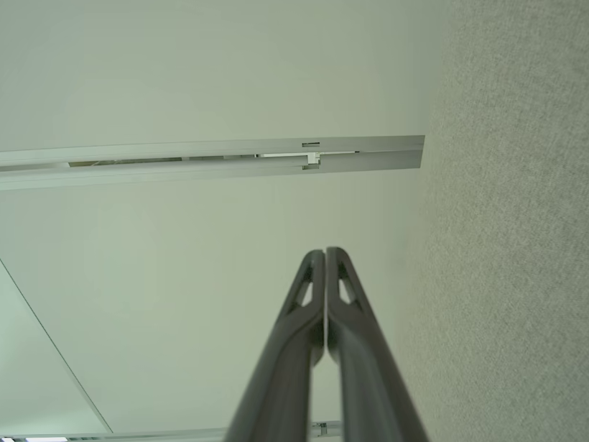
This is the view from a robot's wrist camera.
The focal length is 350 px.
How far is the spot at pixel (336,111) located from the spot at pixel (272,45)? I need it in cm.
16.2 cm or so.

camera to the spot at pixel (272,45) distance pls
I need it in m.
I'd estimate 0.623 m.

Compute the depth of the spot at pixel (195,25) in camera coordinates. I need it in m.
I'd say 0.610 m.

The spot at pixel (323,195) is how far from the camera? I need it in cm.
78.8 cm.

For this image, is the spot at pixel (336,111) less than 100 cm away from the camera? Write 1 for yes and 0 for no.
1

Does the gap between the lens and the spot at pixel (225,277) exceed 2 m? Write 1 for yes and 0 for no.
0

